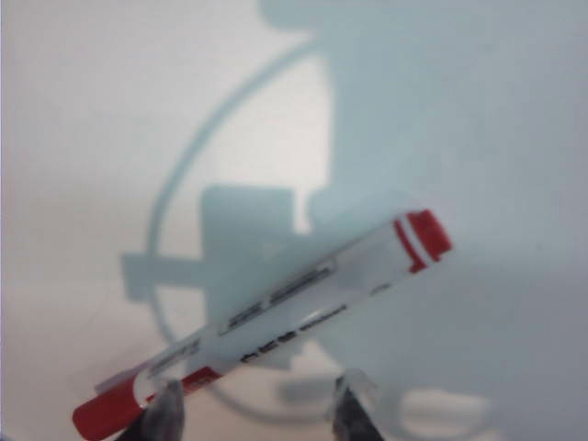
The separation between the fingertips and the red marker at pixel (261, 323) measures 0.03 m.
